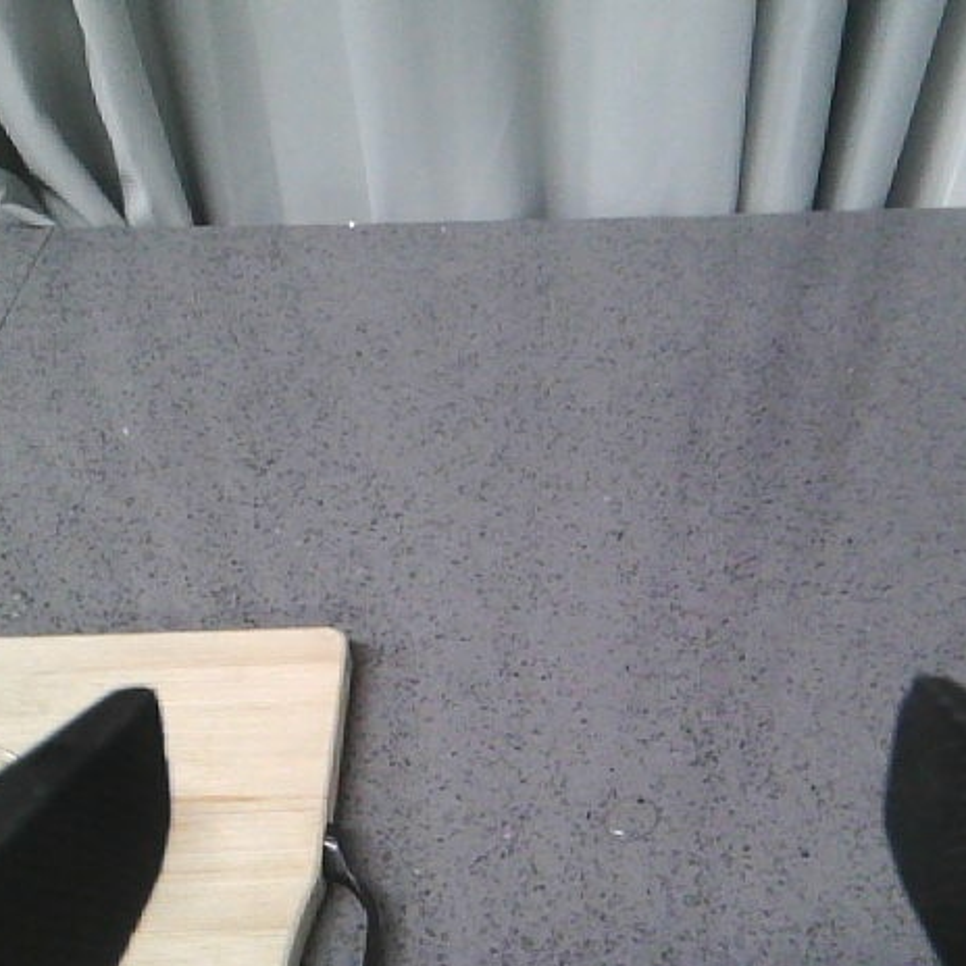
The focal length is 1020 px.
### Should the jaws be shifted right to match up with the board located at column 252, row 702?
No.

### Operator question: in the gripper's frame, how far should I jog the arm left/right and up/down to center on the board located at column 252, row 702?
Move the gripper 10.7 cm left and 14.3 cm down.

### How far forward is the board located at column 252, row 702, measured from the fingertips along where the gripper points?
The board located at column 252, row 702 is 23.3 cm ahead.

